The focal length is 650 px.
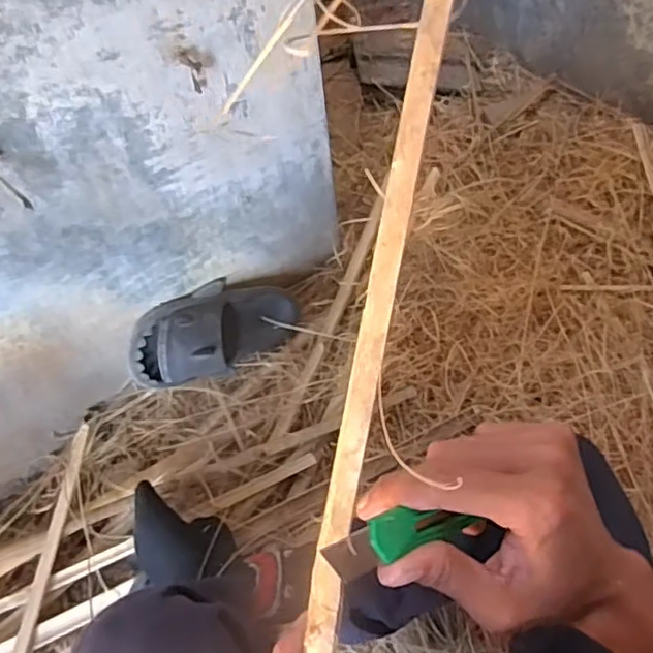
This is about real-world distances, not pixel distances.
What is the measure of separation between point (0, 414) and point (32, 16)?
54.8cm

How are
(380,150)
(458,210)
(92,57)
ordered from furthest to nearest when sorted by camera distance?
1. (380,150)
2. (458,210)
3. (92,57)

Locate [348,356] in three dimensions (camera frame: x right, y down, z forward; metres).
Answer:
(0.038, 0.047, 1.040)

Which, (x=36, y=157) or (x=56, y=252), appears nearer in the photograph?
(x=36, y=157)

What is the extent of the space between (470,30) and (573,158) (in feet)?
1.576

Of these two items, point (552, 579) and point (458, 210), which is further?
point (458, 210)

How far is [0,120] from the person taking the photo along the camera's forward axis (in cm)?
66.2

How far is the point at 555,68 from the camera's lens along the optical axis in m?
1.421

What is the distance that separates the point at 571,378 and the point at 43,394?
2.554ft

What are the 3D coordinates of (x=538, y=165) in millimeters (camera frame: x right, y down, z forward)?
(419, -316, 1242)

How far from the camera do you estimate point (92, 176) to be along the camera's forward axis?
77.1 cm

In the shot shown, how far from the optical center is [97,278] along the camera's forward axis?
88.2 centimetres

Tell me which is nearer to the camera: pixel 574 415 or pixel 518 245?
pixel 574 415

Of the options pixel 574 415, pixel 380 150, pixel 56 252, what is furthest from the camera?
pixel 380 150

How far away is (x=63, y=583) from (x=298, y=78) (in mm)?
761

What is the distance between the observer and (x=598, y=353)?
99.0 centimetres

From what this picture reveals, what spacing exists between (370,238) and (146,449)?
0.525 m

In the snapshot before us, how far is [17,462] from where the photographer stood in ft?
3.336

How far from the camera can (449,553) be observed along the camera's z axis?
30.1 cm

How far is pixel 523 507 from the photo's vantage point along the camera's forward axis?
0.969 feet

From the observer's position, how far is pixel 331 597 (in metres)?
0.284

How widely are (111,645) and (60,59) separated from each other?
21.28 inches

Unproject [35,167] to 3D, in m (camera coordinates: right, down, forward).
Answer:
(-0.317, -0.175, 0.723)
